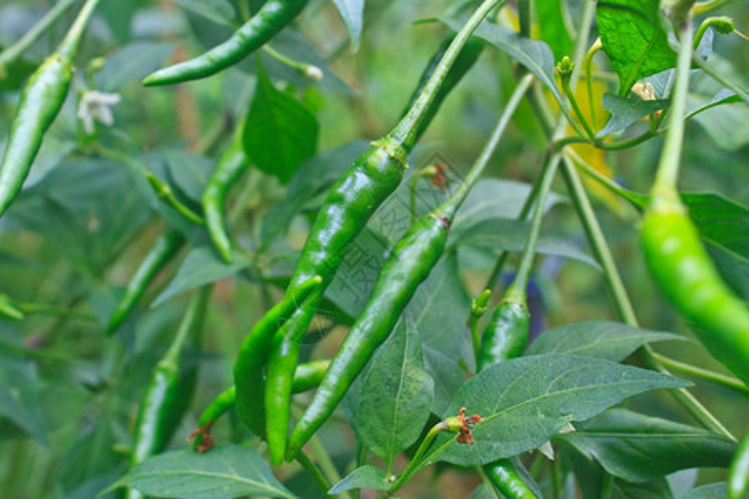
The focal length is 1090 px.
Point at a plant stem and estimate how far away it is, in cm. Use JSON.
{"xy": [623, 295], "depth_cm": 32.2}
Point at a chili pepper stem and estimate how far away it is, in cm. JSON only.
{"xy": [486, 150], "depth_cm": 28.6}
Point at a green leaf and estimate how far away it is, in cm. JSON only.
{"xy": [536, 401], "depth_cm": 25.0}
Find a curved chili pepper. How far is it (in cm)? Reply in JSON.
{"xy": [390, 293], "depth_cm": 25.8}
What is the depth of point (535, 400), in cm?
25.0
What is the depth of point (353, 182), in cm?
26.0
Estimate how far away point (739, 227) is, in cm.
29.8
